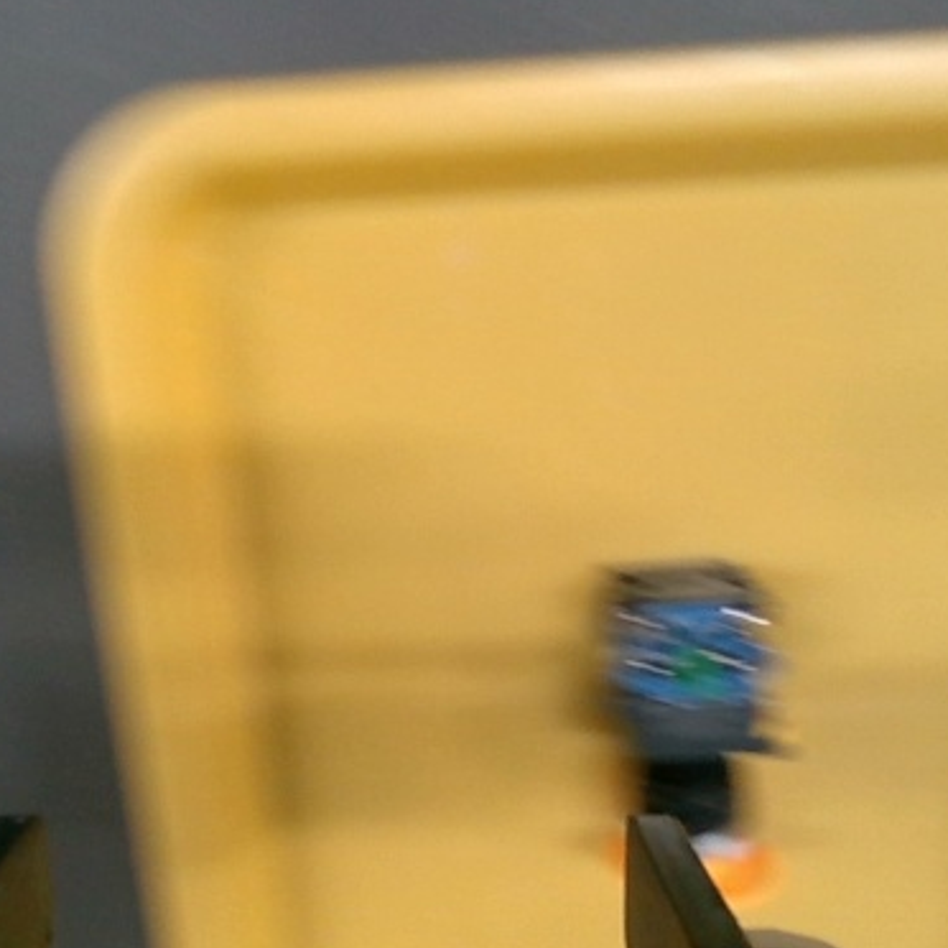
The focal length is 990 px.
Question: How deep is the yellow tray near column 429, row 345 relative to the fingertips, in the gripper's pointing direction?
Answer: 8.2 centimetres

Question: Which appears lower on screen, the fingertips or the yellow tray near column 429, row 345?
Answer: the fingertips

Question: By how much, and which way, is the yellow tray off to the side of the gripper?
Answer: 2.3 centimetres to the right

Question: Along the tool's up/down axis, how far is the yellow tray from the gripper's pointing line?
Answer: 8.8 centimetres up

